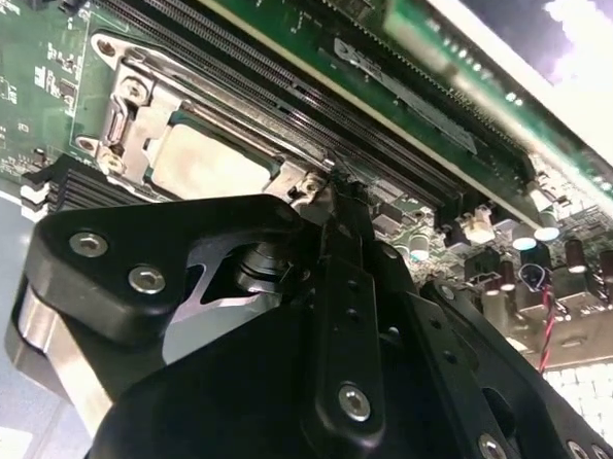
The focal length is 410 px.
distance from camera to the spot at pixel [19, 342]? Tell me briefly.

From the lens, the spot at pixel [19, 342] is about 7.8 cm away.

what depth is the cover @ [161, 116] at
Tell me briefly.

From where the picture was taken, the cover @ [161, 116] is about 13.9 cm away.

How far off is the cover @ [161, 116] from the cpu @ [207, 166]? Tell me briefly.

As the crow flies, the cpu @ [207, 166] to the cover @ [161, 116] is 2.4 cm.

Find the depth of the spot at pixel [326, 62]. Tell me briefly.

Seen from the camera, the spot at pixel [326, 62] lies at a depth of 8.6 cm.

